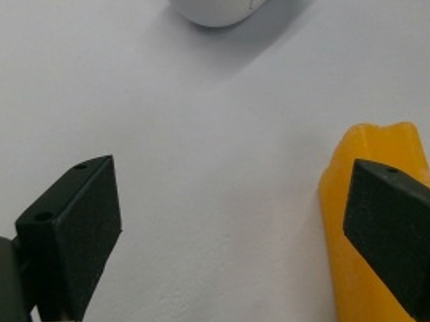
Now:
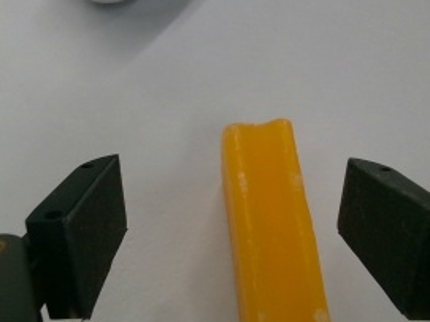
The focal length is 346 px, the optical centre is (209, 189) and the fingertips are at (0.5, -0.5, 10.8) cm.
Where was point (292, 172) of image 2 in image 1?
[420, 168]
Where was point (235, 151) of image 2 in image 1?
[363, 147]
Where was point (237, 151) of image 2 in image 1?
[364, 147]
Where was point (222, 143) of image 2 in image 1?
[345, 142]
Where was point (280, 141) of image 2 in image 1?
[405, 141]
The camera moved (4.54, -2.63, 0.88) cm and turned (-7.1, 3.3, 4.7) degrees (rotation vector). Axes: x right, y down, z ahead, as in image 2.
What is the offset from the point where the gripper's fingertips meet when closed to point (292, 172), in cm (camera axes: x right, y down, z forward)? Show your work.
In image 1: (420, 168)
Lens distortion: small
Without the rotation = (420, 168) rotated by (7.1, -3.3, -4.7) degrees = (393, 110)
Shift in x = 393 − 292 = 101 px
Pixels from centre = 393 − 209 = 184 px
Depth = (focal length × move right − pixels from centre × move ahead) / shift = (346 × 4.54 − 184 × 0.88) / 101 = (1570.84 − 161.92) / 101 = 1408.92 / 101 = 13.9 cm
Right of the camera = (x − centre x) × depth / focal length = (292 − 209) × 13.9 / 346 = 3.3 cm
Down from the camera = (y − centre y) × depth / focal length = (172 − 189) × 13.9 / 346 = -0.7 cm
From the fingertips = (right, down, depth) − fingertips = (3.3, -0.7, 13.9) − (0.5, -0.5, 10.8) = (2.8, -0.2, 3.1) cm
Is that point where the fingertips would close? no
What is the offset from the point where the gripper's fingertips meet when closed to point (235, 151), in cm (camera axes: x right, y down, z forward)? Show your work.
In image 1: (363, 147)
Lens distortion: small
Without the rotation = (363, 147) rotated by (7.1, -3.3, -4.7) degrees = (338, 92)
Shift in x = 338 − 235 = 103 px
Pixels from centre = 338 − 209 = 129 px
Depth = (focal length × move right − pixels from centre × move ahead) / shift = (346 × 4.54 − 129 × 0.88) / 103 = (1570.84 − 113.52) / 103 = 1457.32 / 103 = 14.1 cm
Right of the camera = (x − centre x) × depth / focal length = (235 − 209) × 14.1 / 346 = 1.1 cm
Down from the camera = (y − centre y) × depth / focal length = (151 − 189) × 14.1 / 346 = -1.5 cm
From the fingertips = (right, down, depth) − fingertips = (1.1, -1.5, 14.1) − (0.5, -0.5, 10.8) = (0.6, -1.0, 3.3) cm
Is that point where the fingertips would close? no
